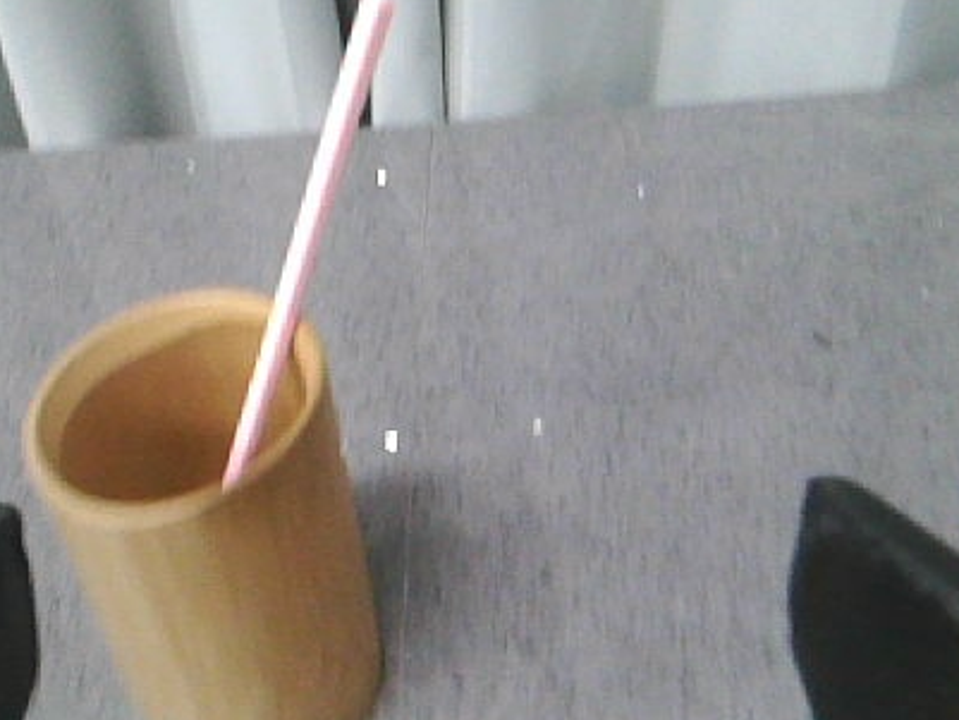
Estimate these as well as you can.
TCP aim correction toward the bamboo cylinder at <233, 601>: Left 1.9 in, down 4.6 in.
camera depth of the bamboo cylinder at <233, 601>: 11.9 in.
